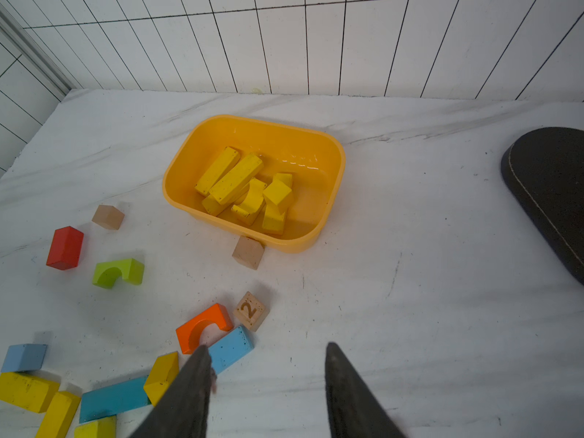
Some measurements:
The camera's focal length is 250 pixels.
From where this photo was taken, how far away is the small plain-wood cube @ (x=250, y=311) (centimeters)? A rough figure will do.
29 centimeters
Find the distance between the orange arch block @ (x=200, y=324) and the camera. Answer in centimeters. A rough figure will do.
29 centimeters
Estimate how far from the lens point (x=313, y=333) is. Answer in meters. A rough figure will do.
0.30 meters
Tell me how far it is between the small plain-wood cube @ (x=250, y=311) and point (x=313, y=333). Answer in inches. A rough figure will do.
3 inches
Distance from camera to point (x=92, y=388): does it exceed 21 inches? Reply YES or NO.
NO
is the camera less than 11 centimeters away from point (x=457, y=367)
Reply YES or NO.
NO
